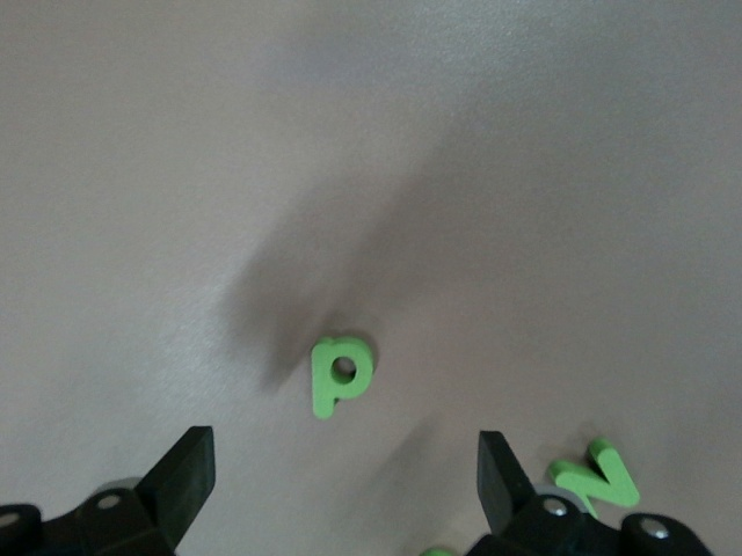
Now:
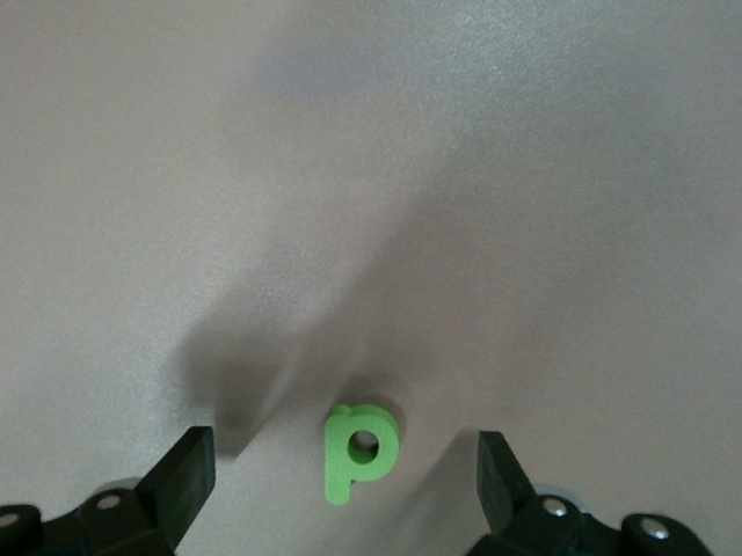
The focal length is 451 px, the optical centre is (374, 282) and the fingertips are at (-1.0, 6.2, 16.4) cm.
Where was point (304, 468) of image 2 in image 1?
[296, 391]
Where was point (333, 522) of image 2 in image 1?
[320, 435]
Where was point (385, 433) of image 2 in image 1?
[361, 358]
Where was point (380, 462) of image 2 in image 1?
[358, 383]
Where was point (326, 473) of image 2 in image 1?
[313, 392]
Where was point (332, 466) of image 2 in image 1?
[318, 386]
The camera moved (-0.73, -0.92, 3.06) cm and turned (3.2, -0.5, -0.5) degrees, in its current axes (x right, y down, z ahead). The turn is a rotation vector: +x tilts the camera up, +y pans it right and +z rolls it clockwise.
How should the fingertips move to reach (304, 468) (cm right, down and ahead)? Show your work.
Same point in image 1: (296, 391)
Lens distortion: small
Corrected for the turn = (296, 391) rotated by (-3.2, 0.5, 0.5) degrees = (298, 417)
Disparity in y = 417 - 468 = -51 px
Pixels from centre = 417 - 282 = 135 px
Depth = (focal length * move down - pixels from centre * move ahead) / disparity = (451 * (-0.92) - 135 * 3.06) / (-51) = (-414.92 - 413.1) / (-51) = -828.02 / (-51) = 16.2 cm
Right of the camera = (x - centre x) * depth / focal length = (304 - 374) * 16.2 / 451 = -2.5 cm
Down from the camera = (y - centre y) * depth / focal length = (468 - 282) * 16.2 / 451 = 6.7 cm
From the fingertips = (right, down, depth) - fingertips = (-2.5, 6.7, 16.2) - (-1.0, 6.2, 16.4) = (-1.5, 0.5, -0.2) cm
Would the fingertips close on that exact spot? yes
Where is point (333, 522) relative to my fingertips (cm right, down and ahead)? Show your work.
Same point in image 1: (320, 435)
Lens distortion: small
Corrected for the turn = (320, 435) rotated by (-3.2, 0.5, 0.5) degrees = (321, 463)
Disparity in y = 463 - 522 = -59 px
Pixels from centre = 463 - 282 = 181 px
Depth = (focal length * move down - pixels from centre * move ahead) / disparity = (451 * (-0.92) - 181 * 3.06) / (-59) = (-414.92 - 553.86) / (-59) = -968.78 / (-59) = 16.4 cm
Right of the camera = (x - centre x) * depth / focal length = (333 - 374) * 16.4 / 451 = -1.5 cm
Down from the camera = (y - centre y) * depth / focal length = (522 - 282) * 16.4 / 451 = 8.7 cm
From the fingertips = (right, down, depth) - fingertips = (-1.5, 8.7, 16.4) - (-1.0, 6.2, 16.4) = (-0.5, 2.5, 0.0) cm
Would the fingertips close on that exact spot? no
